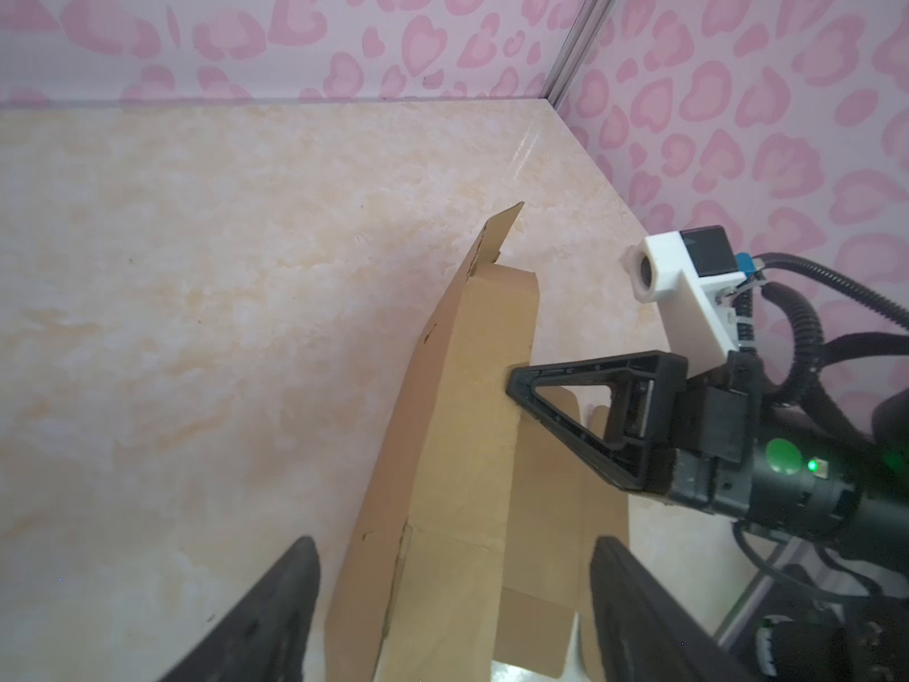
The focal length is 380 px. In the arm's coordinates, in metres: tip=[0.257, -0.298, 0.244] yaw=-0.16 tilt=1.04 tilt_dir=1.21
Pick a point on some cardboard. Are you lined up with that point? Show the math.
Cardboard: pixel (413, 612)
Going straight down, the gripper lands at: (378, 575)
Gap right in the picture ≈ 0.014 m
Gap up in the picture ≈ -0.014 m
Picture right, in the arm's axes = (cos(yaw), sin(yaw)) = (cos(-0.16), sin(-0.16)) = (0.987, -0.159)
Picture up, in the arm's axes = (-sin(yaw), cos(yaw)) = (0.159, 0.987)
Move = gap right · picture right + gap up · picture up = 0.014 · (0.987, -0.159) + (-0.014) · (0.159, 0.987) = (0.012, -0.016) m
Goal = tip + move = (0.257, -0.298) + (0.012, -0.016) = (0.269, -0.314) m
Distance to move = √(0.012² + (-0.016)²) = 0.02000 m
Lined up (within 0.02 m)? 0.02000 ≥ 0.02, so no
